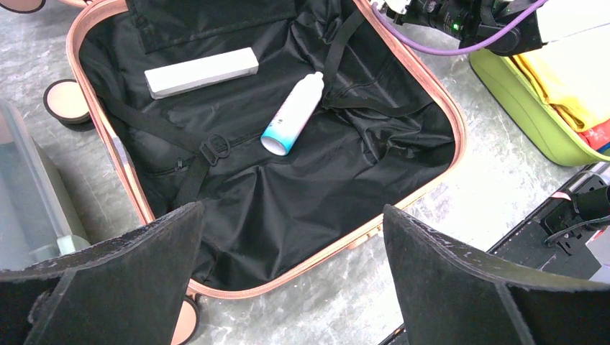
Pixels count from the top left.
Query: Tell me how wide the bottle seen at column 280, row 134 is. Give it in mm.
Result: roughly 45 mm
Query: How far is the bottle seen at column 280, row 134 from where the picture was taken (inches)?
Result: roughly 17.0 in
